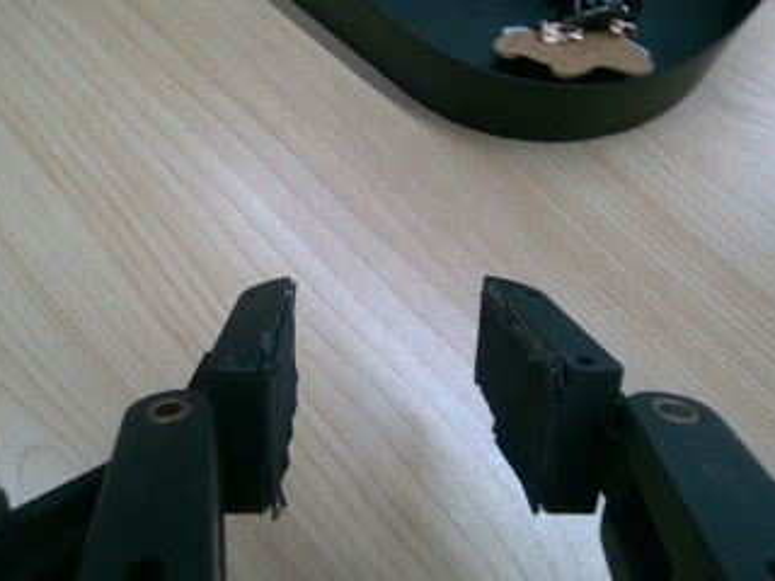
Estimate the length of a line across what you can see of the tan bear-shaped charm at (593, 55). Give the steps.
True size ≈ 5.8 cm
Endpoints: (494, 50), (649, 59)
Size in the image = √((649 − 494)² + (59 − 50)²) = 155 px
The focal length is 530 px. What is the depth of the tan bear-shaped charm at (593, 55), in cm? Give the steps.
Depth = focal length × true size ÷ size in the image = 530 × 5.8 ÷ 155 = 19.8 cm
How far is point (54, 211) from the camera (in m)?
0.20
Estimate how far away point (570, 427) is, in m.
0.07
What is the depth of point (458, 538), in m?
0.15
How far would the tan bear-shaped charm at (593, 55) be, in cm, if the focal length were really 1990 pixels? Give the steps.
Depth = focal length × true size ÷ size in the image = 1990 × 5.8 ÷ 155 = 74.5 cm
